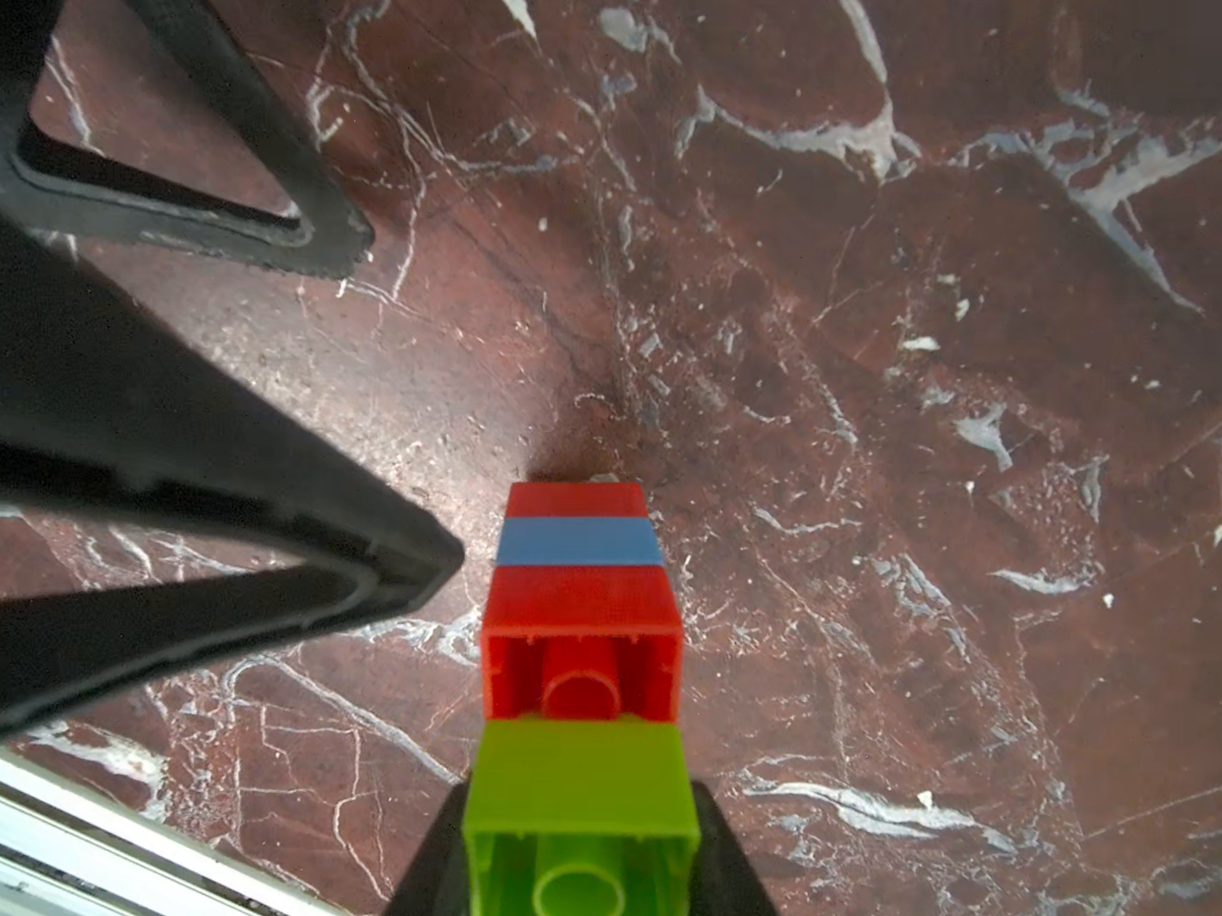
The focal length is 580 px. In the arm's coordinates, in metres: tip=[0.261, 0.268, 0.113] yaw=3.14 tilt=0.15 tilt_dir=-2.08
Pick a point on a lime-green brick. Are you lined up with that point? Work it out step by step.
Lime-green brick: at (580, 820)
Going straight down, the gripper lands at: (579, 811)
Gap right in the image ~ -0.001 m
Gap up in the image ~ 0.013 m
Image right, in the arm's axes = (cos(yaw), sin(yaw)) = (cos(3.14), sin(3.14)) = (-1.000, 0.002)
Image up, in the arm's axes = (-sin(yaw), cos(yaw)) = (-0.002, -1.000)
Move = gap right * image right + gap up * image up = -0.001 * (-1.000, 0.002) + 0.013 * (-0.002, -1.000) = (0.001, -0.013) m
Target = tip + move = (0.261, 0.268) + (0.001, -0.013) = (0.262, 0.255) m
Length of the move = sqrt(0.001**2 + (-0.013)**2) = 0.013 m
Lined up (within 0.02 m)? 0.013 < 0.02, so yes
